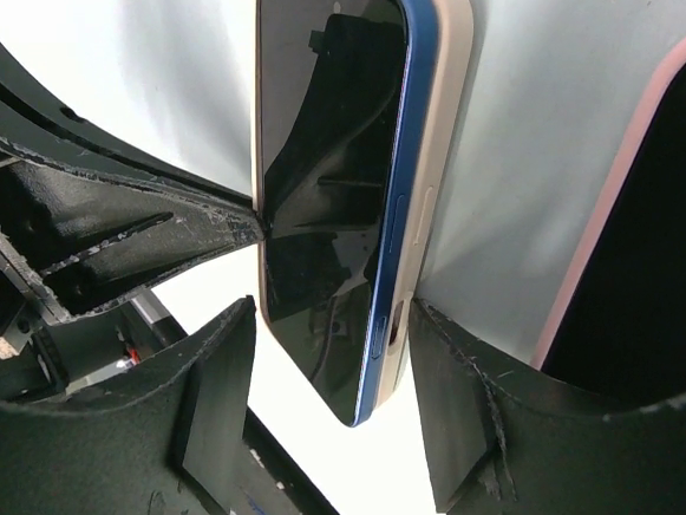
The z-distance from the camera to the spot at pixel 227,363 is 0.106 m.
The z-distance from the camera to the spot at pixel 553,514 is 0.057 m.
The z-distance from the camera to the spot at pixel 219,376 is 0.099 m.
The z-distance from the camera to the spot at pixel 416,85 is 0.103 m.
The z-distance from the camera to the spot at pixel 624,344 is 0.094 m.
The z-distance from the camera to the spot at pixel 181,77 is 0.211 m.
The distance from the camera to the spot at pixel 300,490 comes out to 0.290 m.
